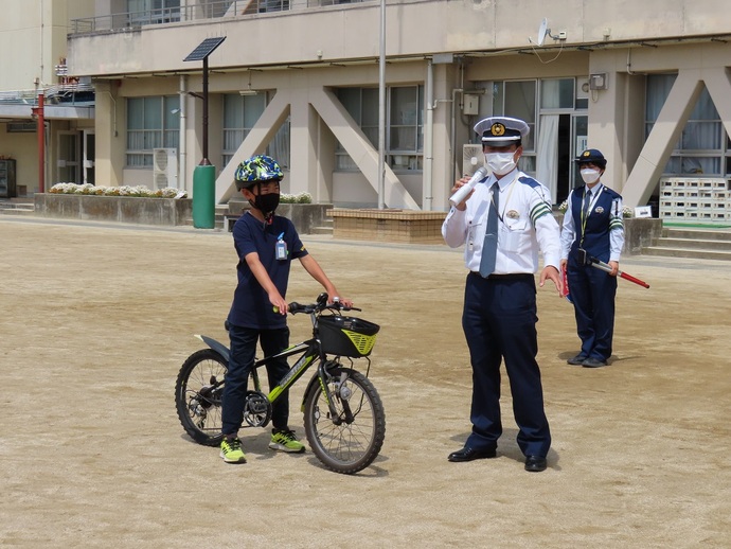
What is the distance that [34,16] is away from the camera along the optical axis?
4775 cm

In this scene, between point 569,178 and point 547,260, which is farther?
point 569,178

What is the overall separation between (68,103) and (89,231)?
1531cm

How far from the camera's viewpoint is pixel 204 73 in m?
34.4

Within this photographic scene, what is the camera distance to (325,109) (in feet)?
117

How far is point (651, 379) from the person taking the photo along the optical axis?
10.5 m

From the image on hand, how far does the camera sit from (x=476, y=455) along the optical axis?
24.8 ft

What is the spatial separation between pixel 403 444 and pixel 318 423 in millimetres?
750

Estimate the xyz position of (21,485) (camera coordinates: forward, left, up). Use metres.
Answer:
(6.78, 1.78, -1.09)

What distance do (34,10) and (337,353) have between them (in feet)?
143

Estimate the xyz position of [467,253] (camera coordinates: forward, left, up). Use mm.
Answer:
(7492, -584, 118)

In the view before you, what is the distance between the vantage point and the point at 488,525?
614 cm

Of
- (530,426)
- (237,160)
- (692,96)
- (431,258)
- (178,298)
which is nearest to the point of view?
(530,426)

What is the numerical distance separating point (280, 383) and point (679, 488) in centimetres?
230

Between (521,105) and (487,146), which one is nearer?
(487,146)

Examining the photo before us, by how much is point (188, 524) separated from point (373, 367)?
198 inches

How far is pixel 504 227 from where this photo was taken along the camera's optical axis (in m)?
7.38

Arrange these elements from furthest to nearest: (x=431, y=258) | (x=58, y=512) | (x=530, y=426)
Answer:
1. (x=431, y=258)
2. (x=530, y=426)
3. (x=58, y=512)

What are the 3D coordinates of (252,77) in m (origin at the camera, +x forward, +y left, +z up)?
(37.84, 3.25, 5.67)

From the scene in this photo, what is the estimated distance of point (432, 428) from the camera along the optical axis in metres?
8.49

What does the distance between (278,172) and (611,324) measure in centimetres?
487

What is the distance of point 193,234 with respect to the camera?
99.3 ft

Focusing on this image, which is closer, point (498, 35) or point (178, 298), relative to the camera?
point (178, 298)
